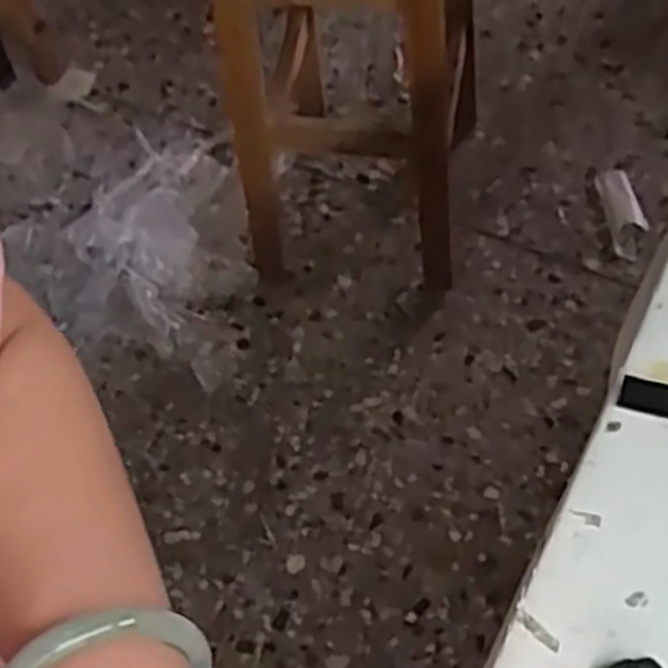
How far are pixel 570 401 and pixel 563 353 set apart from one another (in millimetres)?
74

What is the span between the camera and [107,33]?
1.686 m

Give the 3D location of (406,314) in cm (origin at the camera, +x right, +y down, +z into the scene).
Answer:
(9.8, -2.3, 131.3)

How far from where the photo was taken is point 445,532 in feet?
3.664

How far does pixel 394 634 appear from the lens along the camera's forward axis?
3.420ft

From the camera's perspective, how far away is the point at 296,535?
112.3cm

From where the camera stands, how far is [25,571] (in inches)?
11.91

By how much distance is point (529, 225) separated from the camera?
1.400 m

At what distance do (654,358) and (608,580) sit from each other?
0.328 ft

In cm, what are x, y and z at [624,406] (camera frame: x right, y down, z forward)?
(11.7, 2.9, 38.4)

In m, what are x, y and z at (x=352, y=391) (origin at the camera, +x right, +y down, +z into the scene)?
(0.024, 0.076, 1.238)

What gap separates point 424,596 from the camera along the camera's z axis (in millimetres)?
1067

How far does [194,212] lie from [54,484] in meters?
1.056

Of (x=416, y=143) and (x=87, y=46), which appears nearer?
(x=416, y=143)

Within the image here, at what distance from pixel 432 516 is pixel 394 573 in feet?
0.284

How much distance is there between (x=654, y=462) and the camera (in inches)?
14.66

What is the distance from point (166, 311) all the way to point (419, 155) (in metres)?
0.382

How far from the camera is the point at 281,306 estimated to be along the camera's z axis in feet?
4.333

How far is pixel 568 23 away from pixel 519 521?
832 millimetres

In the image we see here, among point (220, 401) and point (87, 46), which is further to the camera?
point (87, 46)
